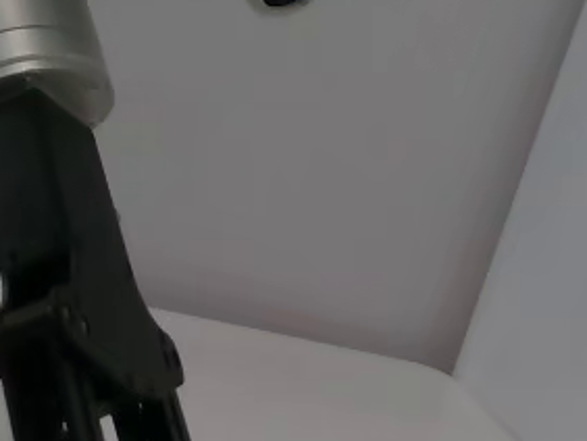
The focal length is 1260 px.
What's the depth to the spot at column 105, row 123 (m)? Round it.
0.72 m.
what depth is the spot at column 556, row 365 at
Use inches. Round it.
29 in.
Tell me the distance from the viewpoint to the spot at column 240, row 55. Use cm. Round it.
73 cm.
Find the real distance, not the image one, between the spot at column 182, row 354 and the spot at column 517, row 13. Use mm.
291 mm.
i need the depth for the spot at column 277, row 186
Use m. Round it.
0.76 m.
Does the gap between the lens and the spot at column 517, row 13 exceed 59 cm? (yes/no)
Yes.
